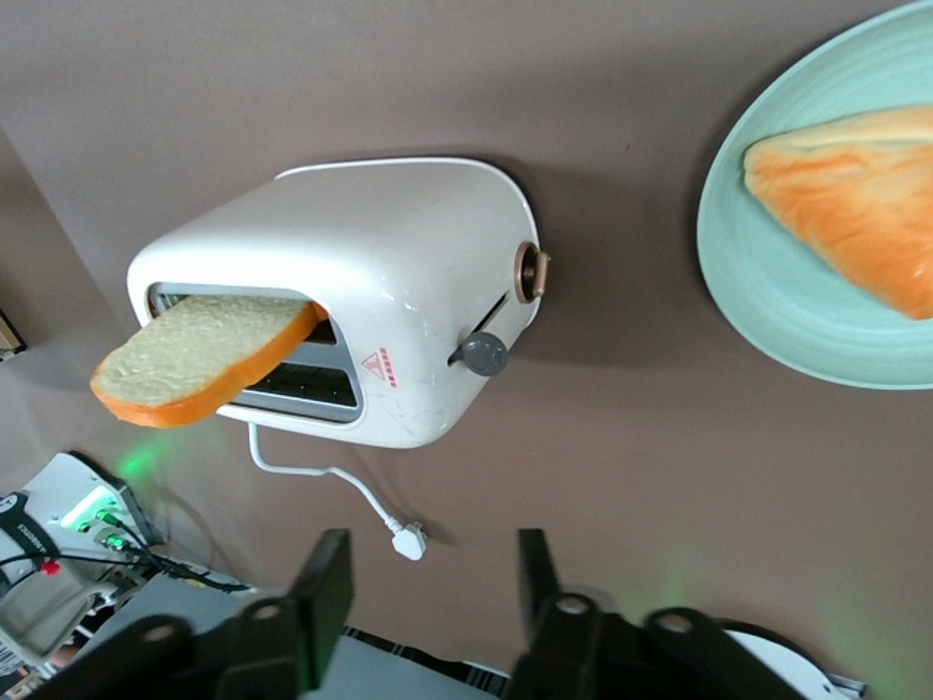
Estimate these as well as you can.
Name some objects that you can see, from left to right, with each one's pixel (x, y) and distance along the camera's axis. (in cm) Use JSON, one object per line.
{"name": "bread slice", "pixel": [193, 359], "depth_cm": 28.6}
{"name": "white toaster", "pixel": [424, 273], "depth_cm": 27.1}
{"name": "light green plate", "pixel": [785, 301], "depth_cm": 33.8}
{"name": "bread slice", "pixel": [857, 190], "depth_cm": 26.1}

